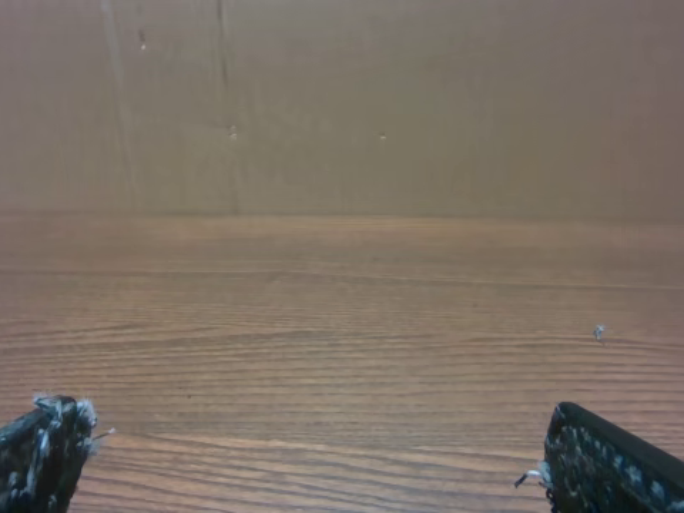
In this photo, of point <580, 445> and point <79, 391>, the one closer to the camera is point <580, 445>.
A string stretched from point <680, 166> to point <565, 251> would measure 19.8 centimetres.
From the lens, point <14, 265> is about 52.0 centimetres away.
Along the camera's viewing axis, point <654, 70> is 53.8 centimetres out.
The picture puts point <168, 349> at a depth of 39.0 centimetres.
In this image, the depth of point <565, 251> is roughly 54.3 centimetres.
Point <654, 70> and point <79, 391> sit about 67.1 centimetres from each other.
